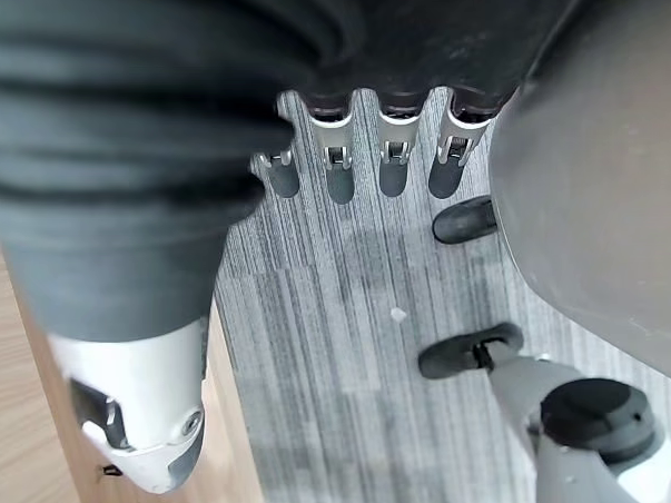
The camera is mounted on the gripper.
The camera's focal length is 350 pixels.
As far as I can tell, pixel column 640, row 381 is 56.0 centimeters from the camera.
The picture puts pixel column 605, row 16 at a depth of 7.9 centimeters.
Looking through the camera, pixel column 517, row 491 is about 59.5 centimeters away.
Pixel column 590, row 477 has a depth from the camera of 23.7 centimeters.
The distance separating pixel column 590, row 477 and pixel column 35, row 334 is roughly 78.1 centimeters.
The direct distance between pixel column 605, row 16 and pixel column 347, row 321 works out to 55.7 centimeters.
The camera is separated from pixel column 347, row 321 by 60.7 centimeters.
